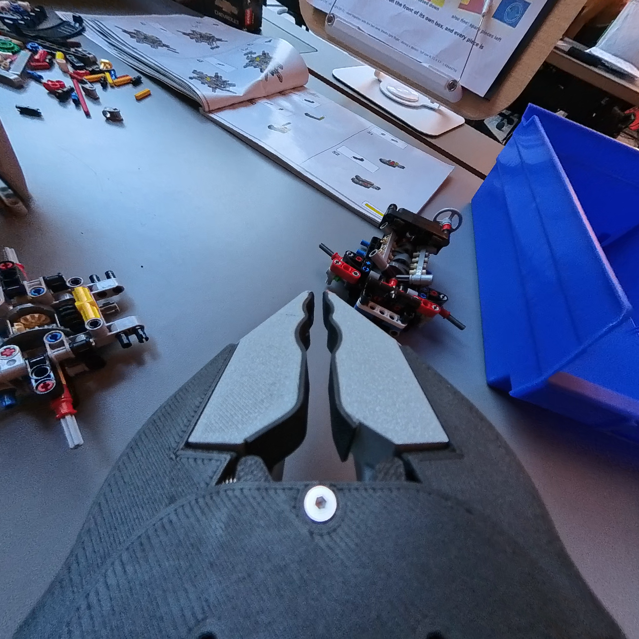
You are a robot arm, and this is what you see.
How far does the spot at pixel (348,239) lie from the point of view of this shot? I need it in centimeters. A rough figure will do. 26 cm
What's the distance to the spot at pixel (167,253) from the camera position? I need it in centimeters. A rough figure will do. 20 cm
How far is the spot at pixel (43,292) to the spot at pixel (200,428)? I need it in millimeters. 143 mm
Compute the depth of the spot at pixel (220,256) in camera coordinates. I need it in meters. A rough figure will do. 0.21 m
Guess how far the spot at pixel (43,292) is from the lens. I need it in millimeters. 141 mm
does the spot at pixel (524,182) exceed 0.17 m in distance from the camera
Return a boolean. true
